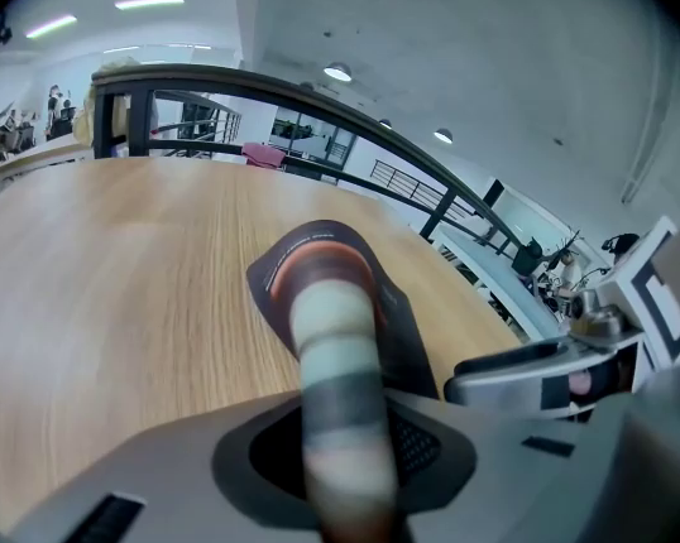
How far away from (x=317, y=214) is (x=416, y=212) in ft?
18.83

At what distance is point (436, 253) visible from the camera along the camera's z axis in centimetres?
48.5

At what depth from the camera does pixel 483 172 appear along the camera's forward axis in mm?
4013

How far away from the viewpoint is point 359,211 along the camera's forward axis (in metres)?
0.47

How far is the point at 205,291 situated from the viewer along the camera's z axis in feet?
0.43

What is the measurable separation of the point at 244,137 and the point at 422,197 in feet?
19.51

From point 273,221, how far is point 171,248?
14.0cm

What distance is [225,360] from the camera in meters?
0.10

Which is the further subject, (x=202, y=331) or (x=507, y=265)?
(x=507, y=265)

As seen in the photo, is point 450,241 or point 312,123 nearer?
point 450,241

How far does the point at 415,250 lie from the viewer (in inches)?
16.18

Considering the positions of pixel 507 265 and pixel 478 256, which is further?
pixel 507 265

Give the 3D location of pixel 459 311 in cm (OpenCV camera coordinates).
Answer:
(19.4, 6.1, 27.5)

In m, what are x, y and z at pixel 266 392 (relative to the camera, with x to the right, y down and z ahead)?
(-0.044, 0.071, 0.095)

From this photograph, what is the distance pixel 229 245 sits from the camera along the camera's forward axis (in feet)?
0.61

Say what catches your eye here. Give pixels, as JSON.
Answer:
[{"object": "black railing", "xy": [346, 111]}]

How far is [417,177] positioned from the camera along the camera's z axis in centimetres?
565.4

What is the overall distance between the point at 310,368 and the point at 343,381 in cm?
1.8
